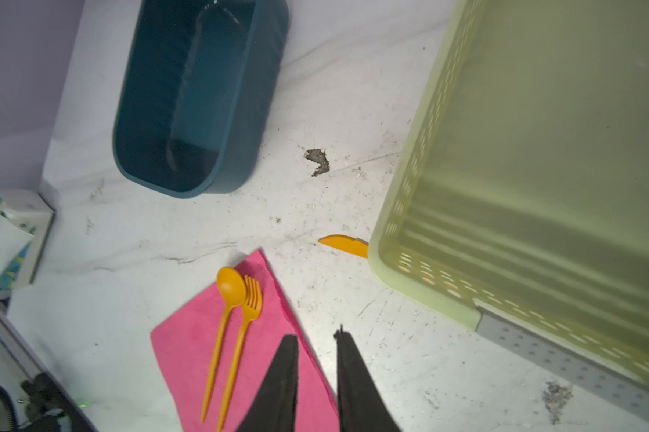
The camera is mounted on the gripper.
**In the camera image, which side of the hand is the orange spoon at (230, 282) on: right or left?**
left

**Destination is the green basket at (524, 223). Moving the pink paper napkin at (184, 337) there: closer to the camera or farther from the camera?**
closer

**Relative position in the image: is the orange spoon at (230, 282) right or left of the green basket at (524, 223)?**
left

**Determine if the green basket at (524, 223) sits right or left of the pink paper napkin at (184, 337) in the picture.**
right

